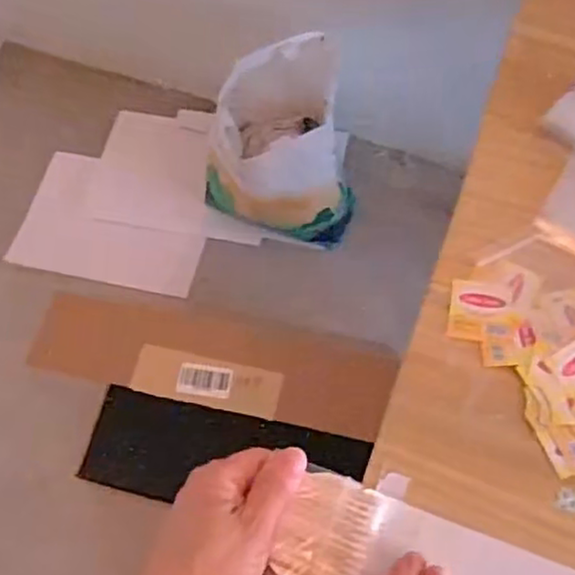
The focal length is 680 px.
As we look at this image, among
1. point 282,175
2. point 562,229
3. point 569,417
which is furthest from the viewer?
point 282,175

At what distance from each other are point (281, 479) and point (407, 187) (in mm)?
854

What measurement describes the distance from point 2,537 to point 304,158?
2.411 feet

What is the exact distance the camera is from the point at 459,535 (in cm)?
40.2

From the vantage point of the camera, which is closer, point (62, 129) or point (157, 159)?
point (157, 159)

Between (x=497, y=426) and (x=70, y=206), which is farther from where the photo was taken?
(x=70, y=206)

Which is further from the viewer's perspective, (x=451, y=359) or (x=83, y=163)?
(x=83, y=163)

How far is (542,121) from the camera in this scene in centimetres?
51.7

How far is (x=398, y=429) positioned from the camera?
42.7 cm

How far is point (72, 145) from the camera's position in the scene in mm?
1535

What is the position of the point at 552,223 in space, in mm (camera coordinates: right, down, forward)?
(186, -45, 479)

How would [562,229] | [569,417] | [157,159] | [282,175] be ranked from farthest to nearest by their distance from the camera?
[157,159]
[282,175]
[562,229]
[569,417]

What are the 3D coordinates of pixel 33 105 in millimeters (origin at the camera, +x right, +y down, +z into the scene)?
(-556, -399, 1489)

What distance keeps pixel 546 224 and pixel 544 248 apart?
1.8cm

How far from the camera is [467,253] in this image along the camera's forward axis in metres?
0.472

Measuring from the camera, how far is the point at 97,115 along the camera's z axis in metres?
1.520

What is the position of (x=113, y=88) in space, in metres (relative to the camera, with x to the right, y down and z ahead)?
(-0.383, -0.437, 1.498)

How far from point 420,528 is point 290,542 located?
3.12 inches

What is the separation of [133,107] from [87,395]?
1.784 feet

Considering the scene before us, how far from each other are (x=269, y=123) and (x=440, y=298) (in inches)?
27.73

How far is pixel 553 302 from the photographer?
45.3 cm

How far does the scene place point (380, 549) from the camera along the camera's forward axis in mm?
393

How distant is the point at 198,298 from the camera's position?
3.786 ft
